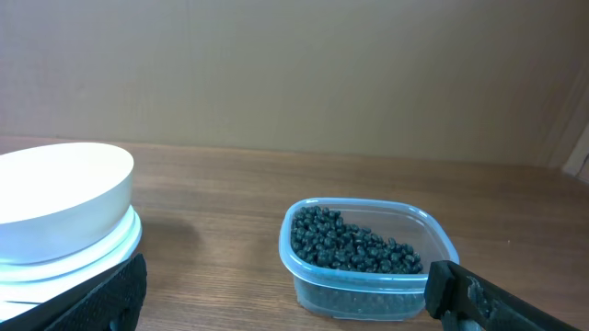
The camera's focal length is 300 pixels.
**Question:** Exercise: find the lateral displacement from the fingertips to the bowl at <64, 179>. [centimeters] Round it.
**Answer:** left by 29

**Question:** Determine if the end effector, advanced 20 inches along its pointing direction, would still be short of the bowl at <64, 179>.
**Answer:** no

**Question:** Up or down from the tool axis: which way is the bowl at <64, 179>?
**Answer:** down

